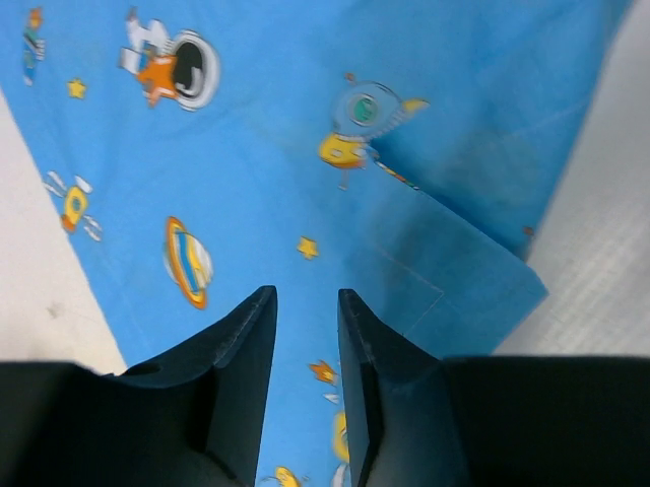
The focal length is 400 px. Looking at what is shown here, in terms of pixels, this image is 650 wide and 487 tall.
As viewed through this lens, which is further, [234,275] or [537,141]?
[234,275]

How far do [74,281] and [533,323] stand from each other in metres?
0.31

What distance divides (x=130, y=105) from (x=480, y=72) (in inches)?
7.89

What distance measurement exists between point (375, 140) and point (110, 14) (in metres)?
0.18

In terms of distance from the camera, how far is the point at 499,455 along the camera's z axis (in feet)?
0.10

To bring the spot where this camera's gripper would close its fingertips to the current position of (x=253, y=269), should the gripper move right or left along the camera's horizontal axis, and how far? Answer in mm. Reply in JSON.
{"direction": "left", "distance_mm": 33}

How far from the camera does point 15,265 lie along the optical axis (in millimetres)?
332

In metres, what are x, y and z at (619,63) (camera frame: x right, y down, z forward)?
(0.108, -0.068, 0.143)

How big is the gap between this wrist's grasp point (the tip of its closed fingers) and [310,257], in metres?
0.06

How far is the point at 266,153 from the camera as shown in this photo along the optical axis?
209mm

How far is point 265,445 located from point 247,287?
105 millimetres

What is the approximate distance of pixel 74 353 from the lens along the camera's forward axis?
0.32 m

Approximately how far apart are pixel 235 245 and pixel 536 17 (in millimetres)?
177

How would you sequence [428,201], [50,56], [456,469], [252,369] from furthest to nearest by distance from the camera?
1. [50,56]
2. [428,201]
3. [252,369]
4. [456,469]

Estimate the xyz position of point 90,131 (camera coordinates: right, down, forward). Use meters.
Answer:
(-0.153, -0.079, 0.262)

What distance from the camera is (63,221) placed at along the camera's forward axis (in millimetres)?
293

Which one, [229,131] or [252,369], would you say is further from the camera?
[229,131]

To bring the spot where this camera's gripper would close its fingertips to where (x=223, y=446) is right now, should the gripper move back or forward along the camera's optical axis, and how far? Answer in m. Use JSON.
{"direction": "back", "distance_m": 0.075}

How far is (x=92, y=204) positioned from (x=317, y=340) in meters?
0.19

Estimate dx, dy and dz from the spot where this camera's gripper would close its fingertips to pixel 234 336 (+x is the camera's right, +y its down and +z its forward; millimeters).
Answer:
(-15, 4, -55)

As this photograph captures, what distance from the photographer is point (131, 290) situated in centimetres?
27.6

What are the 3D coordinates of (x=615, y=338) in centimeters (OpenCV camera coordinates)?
(12.0, 3.6, 15.9)

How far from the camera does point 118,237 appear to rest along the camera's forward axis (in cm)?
27.1

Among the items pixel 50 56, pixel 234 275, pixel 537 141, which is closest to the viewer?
pixel 537 141

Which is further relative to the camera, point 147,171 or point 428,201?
point 147,171

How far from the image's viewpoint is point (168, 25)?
0.22m

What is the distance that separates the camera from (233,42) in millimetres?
204
